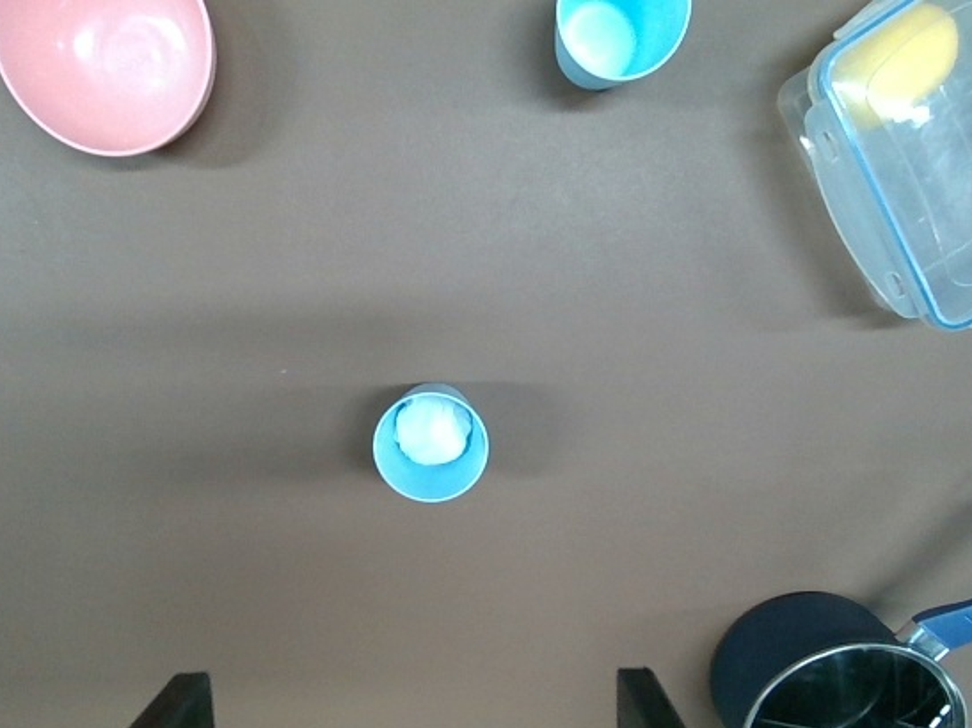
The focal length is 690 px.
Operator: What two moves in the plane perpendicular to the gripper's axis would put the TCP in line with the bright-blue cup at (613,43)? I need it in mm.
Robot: Move the gripper 115 millimetres to the right and 282 millimetres up.
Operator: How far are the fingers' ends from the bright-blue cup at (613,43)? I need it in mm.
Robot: 446 millimetres from the fingertips.
